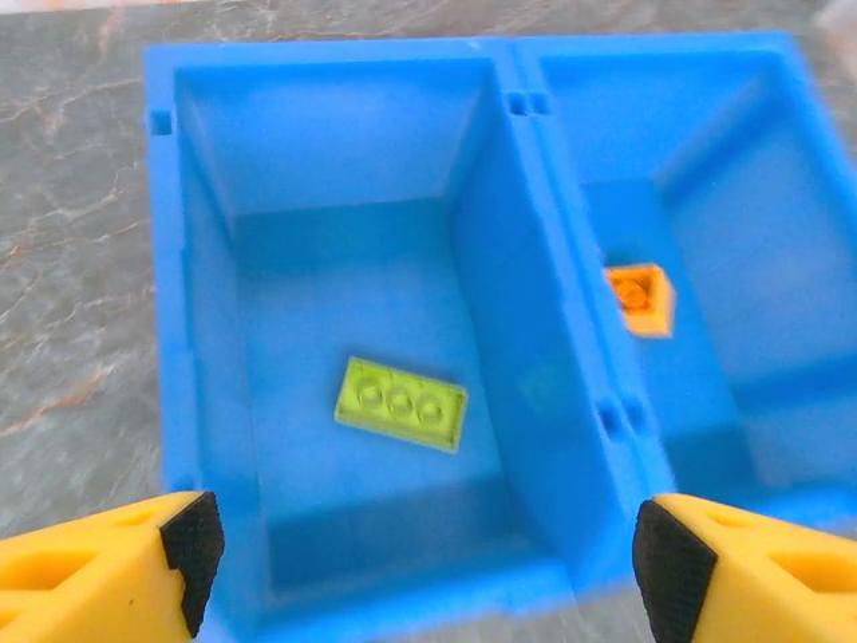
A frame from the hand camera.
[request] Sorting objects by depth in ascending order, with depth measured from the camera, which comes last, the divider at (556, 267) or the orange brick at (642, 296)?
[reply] the orange brick
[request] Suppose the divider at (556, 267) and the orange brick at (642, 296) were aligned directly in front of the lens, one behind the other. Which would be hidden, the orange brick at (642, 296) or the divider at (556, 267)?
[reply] the orange brick
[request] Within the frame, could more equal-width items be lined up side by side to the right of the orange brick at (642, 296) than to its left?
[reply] no
